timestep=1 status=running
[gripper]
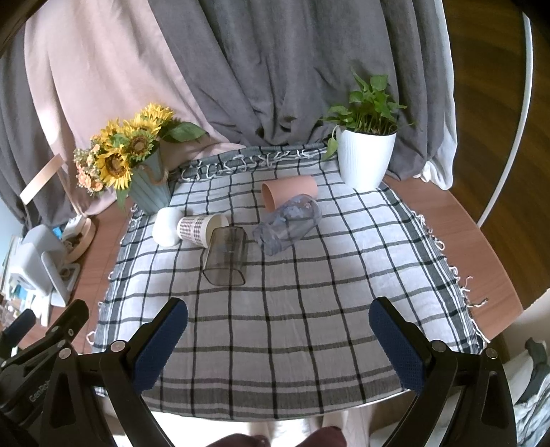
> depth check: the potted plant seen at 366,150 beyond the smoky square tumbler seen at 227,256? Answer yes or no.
yes
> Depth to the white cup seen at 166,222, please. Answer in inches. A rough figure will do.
16
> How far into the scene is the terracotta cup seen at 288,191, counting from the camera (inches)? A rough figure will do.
17
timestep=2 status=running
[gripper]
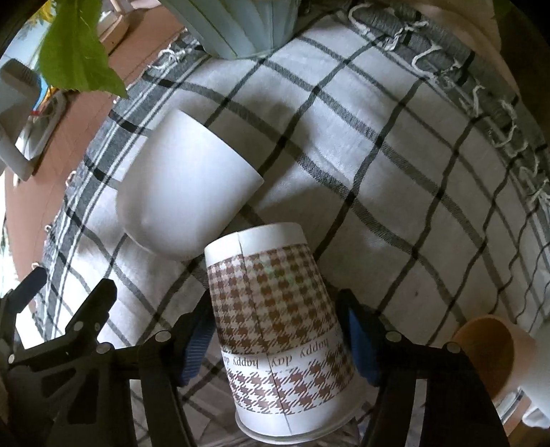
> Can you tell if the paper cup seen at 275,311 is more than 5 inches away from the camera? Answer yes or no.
no
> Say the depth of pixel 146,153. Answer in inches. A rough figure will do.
3
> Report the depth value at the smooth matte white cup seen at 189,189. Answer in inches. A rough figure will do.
3
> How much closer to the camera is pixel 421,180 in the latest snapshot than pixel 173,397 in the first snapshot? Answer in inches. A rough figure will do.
4
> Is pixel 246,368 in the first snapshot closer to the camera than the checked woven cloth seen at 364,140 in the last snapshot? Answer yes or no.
no
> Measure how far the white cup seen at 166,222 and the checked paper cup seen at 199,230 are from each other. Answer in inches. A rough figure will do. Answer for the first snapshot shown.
4
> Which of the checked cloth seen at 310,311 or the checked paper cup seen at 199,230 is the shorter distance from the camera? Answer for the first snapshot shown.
checked cloth
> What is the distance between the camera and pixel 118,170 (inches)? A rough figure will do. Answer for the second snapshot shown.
6
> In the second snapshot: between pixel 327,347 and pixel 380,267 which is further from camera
pixel 380,267
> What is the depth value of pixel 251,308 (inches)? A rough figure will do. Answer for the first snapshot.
13
